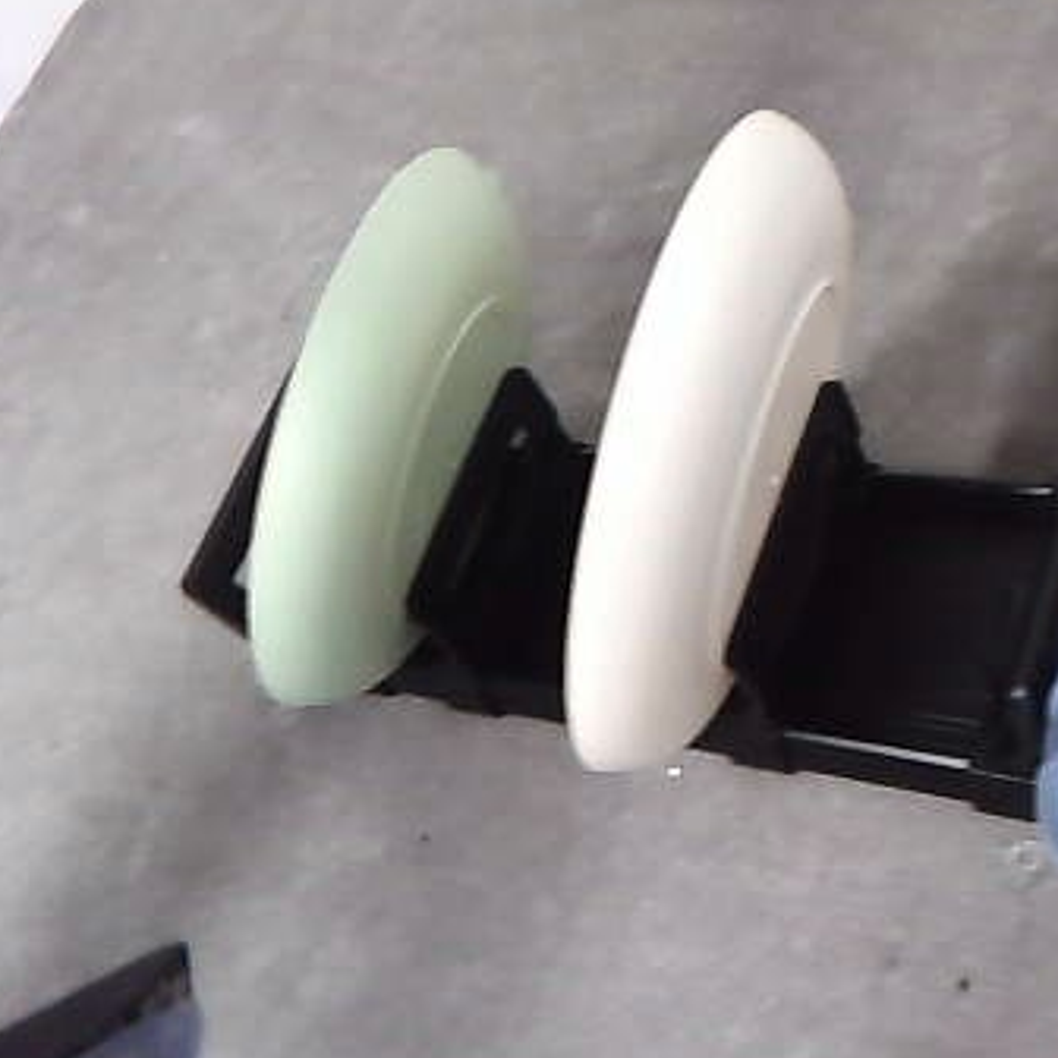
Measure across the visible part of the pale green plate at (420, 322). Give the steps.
True size ≈ 18.3 cm
Edge pixels: (277, 700), (484, 169)
Size in pixels = sqrt((484 - 277)^2 + (700 - 169)^2) = 570 px
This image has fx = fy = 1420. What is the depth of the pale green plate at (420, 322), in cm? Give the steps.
Distance = focal length * true size / size in pixels = 1420 * 18.3 / 570 = 45.6 cm
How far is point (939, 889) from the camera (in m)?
0.456
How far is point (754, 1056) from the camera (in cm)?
45.5
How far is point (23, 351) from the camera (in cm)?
80.7
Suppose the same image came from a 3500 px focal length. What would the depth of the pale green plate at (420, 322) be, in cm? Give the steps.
Distance = focal length * true size / size in pixels = 3500 * 18.3 / 570 = 112.4 cm
